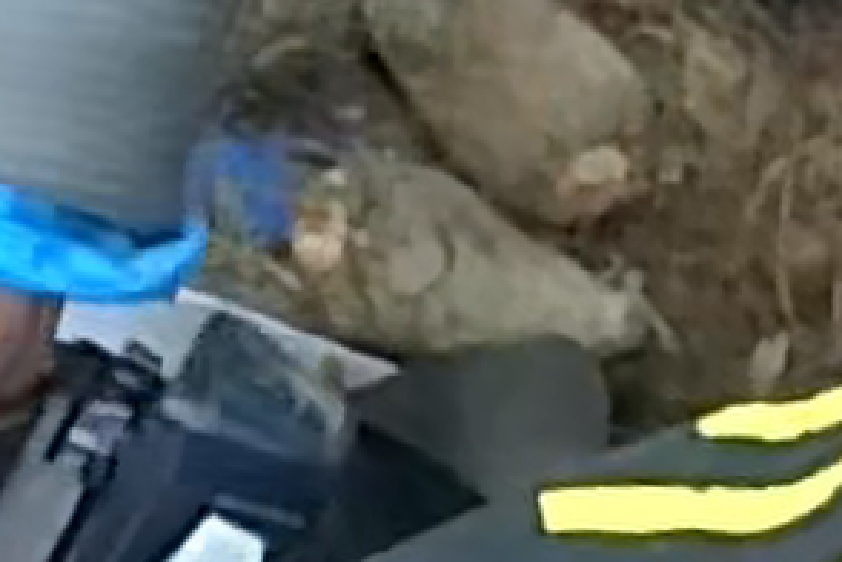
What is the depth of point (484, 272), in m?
0.46
